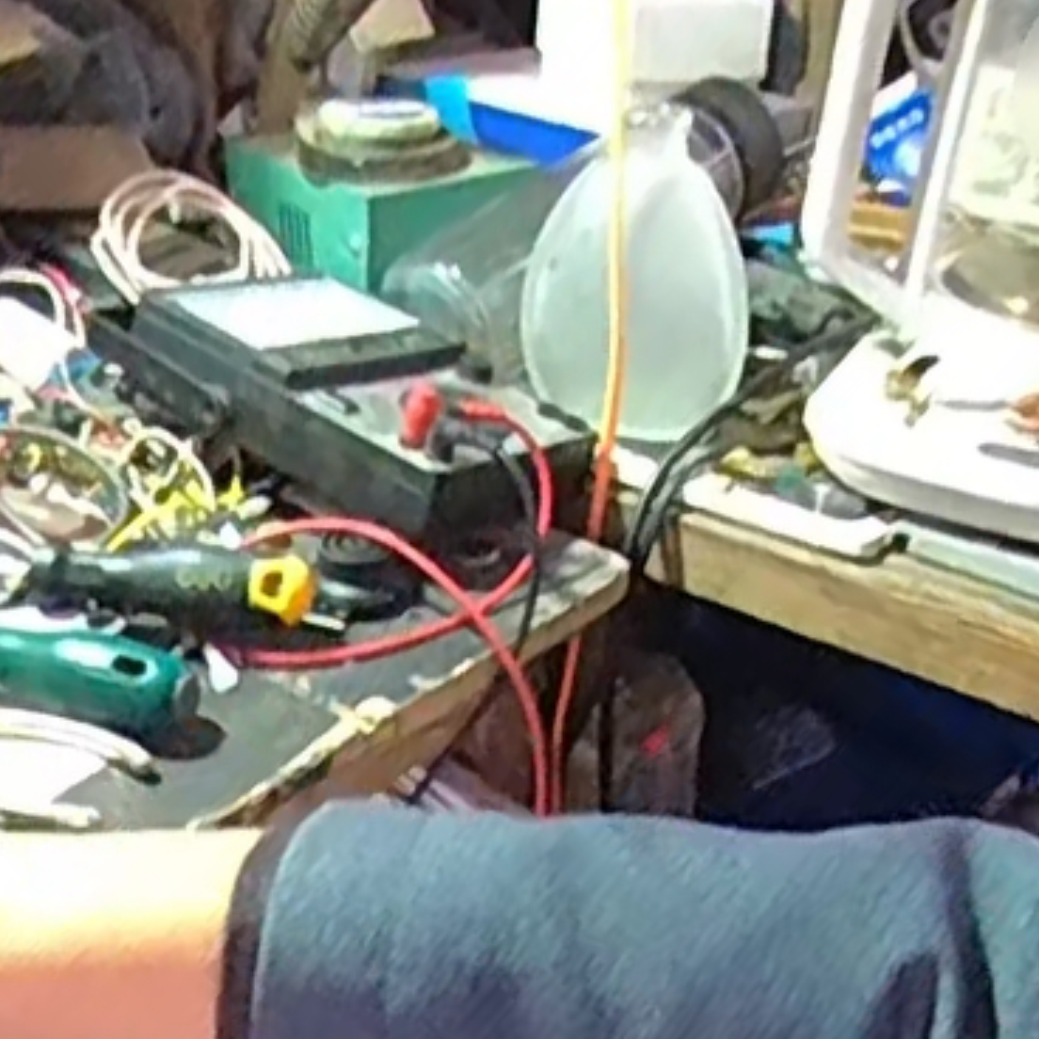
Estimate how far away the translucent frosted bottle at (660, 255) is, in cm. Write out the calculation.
Edges: (641, 112), (641, 446)
Physical size ~ 13.8 cm
Apparent size = 446 - 112 = 334 px
Focal length ~ 1590 px
Distance from the camera = focal length * physical size / apparent size = 1590 * 13.8 / 334 = 65.7 cm
